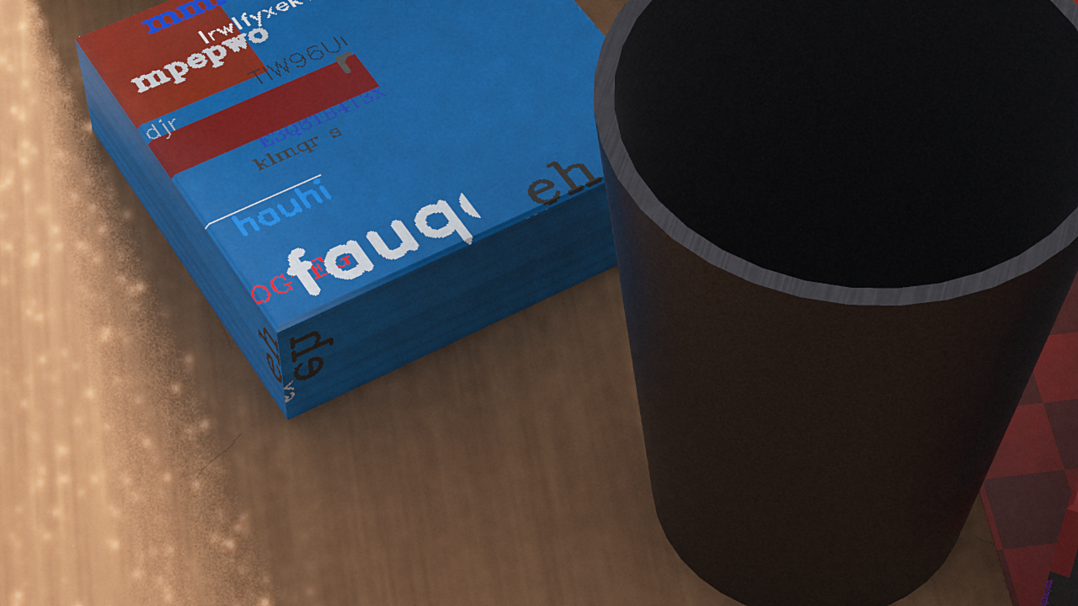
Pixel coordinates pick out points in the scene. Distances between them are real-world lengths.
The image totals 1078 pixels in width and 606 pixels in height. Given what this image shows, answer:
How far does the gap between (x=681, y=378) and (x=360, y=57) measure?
0.390 feet

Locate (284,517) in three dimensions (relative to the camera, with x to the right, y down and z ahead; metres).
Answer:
(-0.044, 0.037, 0.467)

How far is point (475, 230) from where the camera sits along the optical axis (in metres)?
0.472

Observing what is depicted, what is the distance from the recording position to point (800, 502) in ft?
1.379

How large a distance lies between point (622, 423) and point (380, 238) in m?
0.054

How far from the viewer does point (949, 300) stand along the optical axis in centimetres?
37.1

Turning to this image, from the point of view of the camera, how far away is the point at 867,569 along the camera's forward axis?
0.440 metres

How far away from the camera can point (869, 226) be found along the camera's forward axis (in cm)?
45.8

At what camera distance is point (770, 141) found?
445 millimetres

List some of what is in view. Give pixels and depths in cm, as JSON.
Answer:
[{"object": "box", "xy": [359, 168], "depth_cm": 48.1}]

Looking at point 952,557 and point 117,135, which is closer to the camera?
point 952,557

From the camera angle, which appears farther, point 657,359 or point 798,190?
point 798,190

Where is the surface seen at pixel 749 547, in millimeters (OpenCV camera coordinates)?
(34, 39, 438)

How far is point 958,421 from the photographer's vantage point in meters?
0.405

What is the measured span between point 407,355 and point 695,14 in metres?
0.098

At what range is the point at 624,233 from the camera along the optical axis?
0.395m

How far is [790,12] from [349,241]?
3.59 inches

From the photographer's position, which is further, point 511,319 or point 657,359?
point 511,319
